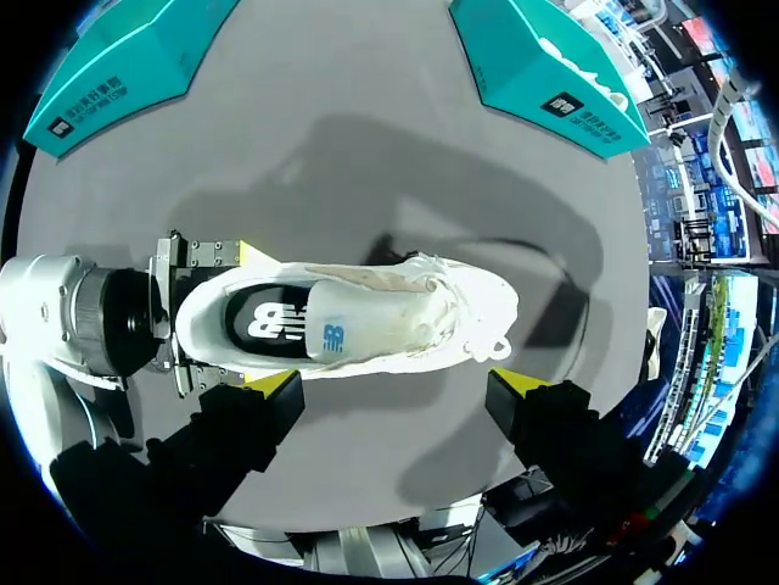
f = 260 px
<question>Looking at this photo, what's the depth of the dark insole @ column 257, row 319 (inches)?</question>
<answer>7.2 inches</answer>
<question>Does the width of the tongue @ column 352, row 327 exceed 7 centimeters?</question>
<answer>No</answer>
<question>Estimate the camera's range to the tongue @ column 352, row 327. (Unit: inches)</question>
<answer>6.4 inches</answer>
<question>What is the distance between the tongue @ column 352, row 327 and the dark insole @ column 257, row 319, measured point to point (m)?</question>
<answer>0.085 meters</answer>
